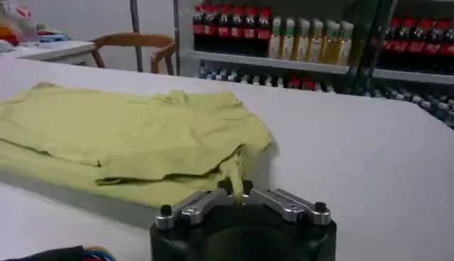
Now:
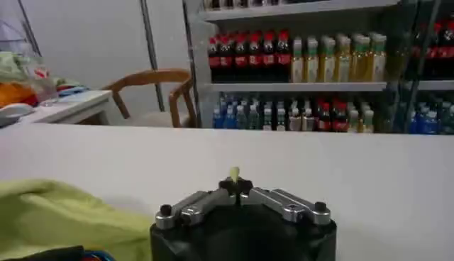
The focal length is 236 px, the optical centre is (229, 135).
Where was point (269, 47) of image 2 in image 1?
[251, 21]
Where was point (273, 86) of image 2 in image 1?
[251, 59]
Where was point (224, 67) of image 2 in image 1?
[207, 35]
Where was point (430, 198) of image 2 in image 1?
[347, 128]
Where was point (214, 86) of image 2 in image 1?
[196, 54]
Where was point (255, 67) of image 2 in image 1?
[236, 39]
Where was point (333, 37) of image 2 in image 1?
[308, 19]
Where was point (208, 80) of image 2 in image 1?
[190, 47]
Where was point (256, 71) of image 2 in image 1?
[237, 43]
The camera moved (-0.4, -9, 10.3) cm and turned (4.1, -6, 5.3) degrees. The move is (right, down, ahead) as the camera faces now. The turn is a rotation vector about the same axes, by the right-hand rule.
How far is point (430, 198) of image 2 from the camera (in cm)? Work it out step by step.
Same point in image 1: (347, 128)
Lens distortion: small
Without the rotation = (347, 128) rotated by (-4.1, 6, -5.3) degrees = (379, 132)
Shift in y = 132 - 198 = -66 px
Pixels from centre = 132 - 135 = -3 px
Depth = (focal length * move down - pixels from centre * move ahead) / shift = (236 * (-9) - (-3) * 10.3) / (-66) = (-2124 - (-30.9)) / (-66) = -2093.1 / (-66) = 31.7 cm
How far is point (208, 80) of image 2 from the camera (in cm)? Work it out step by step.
Same point in image 1: (190, 47)
Lens distortion: small
Without the rotation = (190, 47) rotated by (-4.1, 6, -5.3) degrees = (209, 69)
Shift in y = 69 - 80 = -11 px
Pixels from centre = 69 - 135 = -66 px
Depth = (focal length * move down - pixels from centre * move ahead) / shift = (236 * (-9) - (-66) * 10.3) / (-11) = (-2124 - (-679.8)) / (-11) = -1444.2 / (-11) = 131.3 cm
